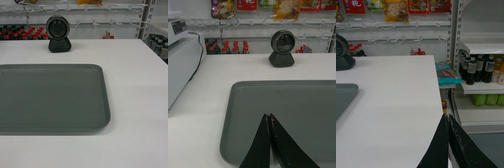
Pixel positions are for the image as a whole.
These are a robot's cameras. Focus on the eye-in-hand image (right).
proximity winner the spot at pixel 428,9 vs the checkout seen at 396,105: The checkout seen at 396,105
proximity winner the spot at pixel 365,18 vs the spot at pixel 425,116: The spot at pixel 425,116
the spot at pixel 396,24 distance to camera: 43.2 inches
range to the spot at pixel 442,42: 46.5 inches
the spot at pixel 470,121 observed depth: 42.0 inches
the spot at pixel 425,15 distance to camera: 42.2 inches
